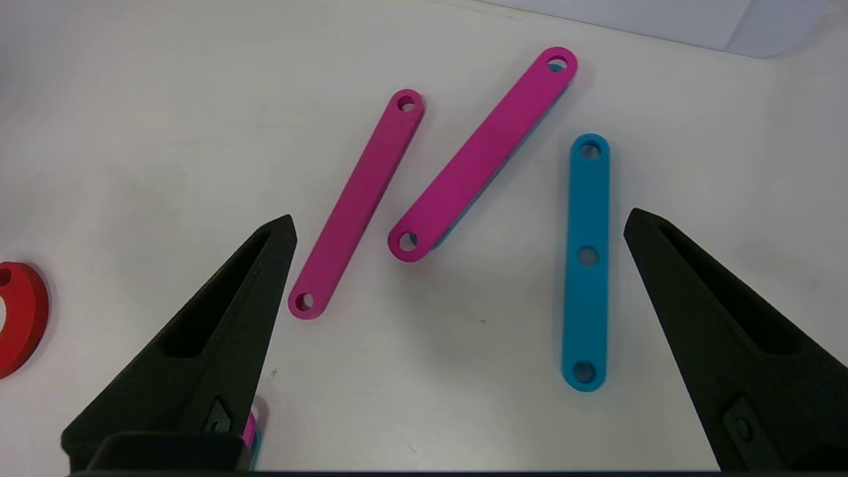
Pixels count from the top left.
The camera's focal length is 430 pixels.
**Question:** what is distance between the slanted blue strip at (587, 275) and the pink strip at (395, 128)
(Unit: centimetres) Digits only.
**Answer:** 11.6

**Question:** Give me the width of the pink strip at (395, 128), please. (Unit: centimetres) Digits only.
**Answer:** 1.9

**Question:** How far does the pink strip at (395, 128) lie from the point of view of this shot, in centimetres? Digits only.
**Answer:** 21.8

